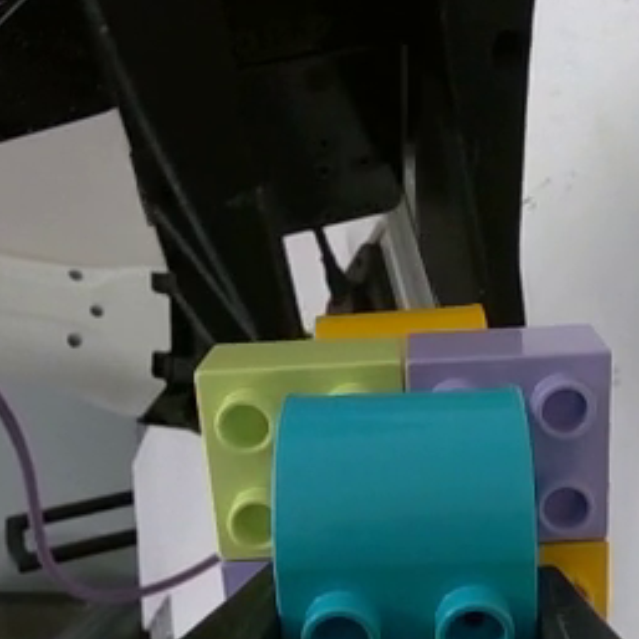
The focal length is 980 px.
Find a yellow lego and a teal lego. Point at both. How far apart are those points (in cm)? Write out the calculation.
Yellow lego: pixel (244, 376), depth ~ 14.6 cm
Teal lego: pixel (404, 493), depth ~ 11.7 cm
Gap in the image plane ~ 3.0 cm
Depth gap = 14.6 - 11.7 = 2.9 cm
Distance = sqrt(gap in the image plane**2 + depth gap**2) = sqrt(3.0**2 + 2.9**2) = 4.2 cm
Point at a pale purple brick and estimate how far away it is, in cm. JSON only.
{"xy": [560, 364], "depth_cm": 14.5}
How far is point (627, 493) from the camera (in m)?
0.411
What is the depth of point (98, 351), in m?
0.486
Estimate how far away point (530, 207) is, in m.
0.492
